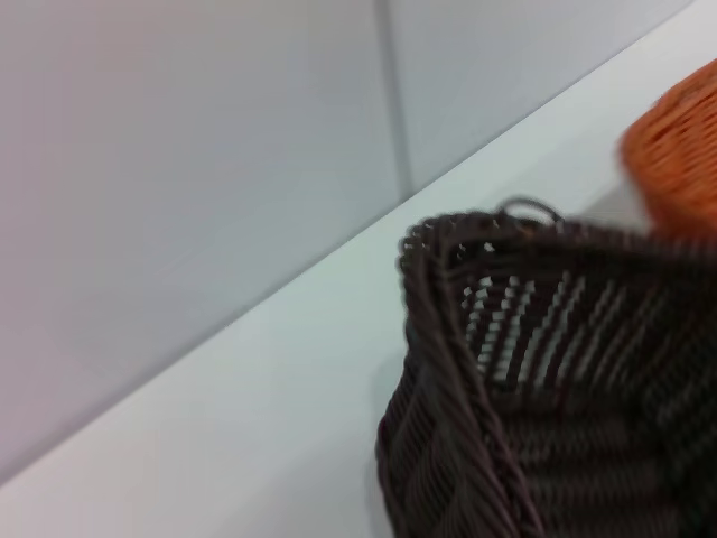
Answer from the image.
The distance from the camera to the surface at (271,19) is 39.6 centimeters.
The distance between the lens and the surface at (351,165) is 50.1 centimeters.
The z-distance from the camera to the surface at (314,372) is 44.8 centimeters.
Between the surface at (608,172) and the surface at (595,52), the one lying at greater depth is the surface at (595,52).
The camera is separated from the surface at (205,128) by 40.3 centimeters.
